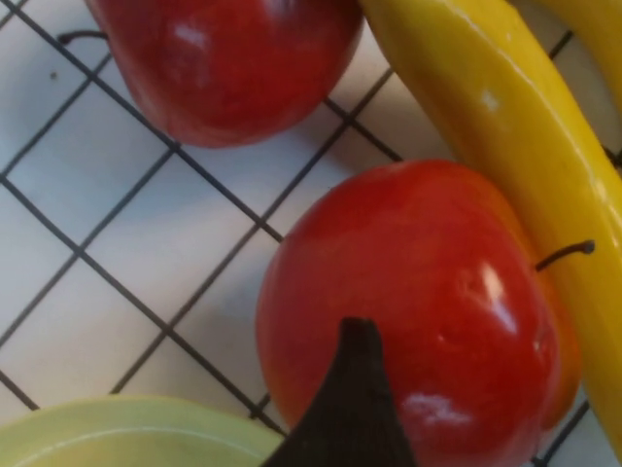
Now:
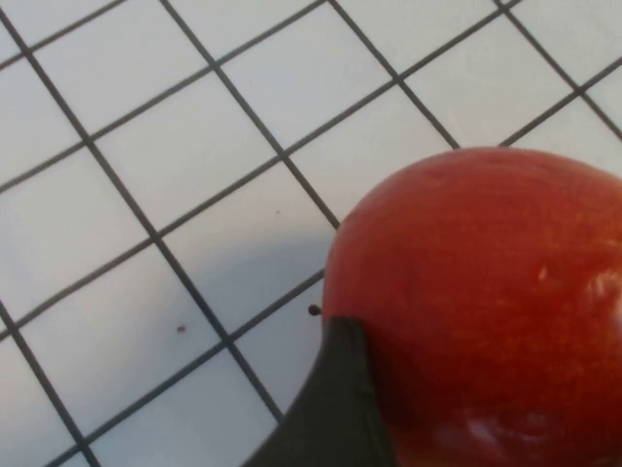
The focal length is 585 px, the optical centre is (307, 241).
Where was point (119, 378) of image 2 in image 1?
[14, 125]
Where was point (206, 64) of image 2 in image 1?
out of view
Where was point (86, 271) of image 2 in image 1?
out of view
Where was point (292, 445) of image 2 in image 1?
on the gripper
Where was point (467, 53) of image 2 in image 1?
out of view
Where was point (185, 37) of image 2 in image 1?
out of view
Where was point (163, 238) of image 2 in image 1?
[22, 9]
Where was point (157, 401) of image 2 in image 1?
[48, 135]
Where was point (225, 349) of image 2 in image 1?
[93, 85]
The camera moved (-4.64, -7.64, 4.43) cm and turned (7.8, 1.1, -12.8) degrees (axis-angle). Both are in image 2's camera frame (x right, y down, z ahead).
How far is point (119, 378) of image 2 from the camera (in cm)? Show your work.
Same point in image 1: (14, 125)
Lens distortion: small
Without the rotation = (14, 125) rotated by (-7.8, -1.1, 12.8) degrees = (31, 143)
Shift in y = 143 - 378 = -235 px
Pixels from centre = 143 - 241 = -98 px
Depth = (focal length * move down - pixels from centre * move ahead) / shift = (585 * (-7.64) - (-98) * 4.43) / (-235) = (-4469.4 - (-434.14)) / (-235) = -4035.26 / (-235) = 17.2 cm
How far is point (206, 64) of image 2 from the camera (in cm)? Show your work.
Same point in image 1: out of view, so can't triangulate
Depth by eye ~ 19.7 cm
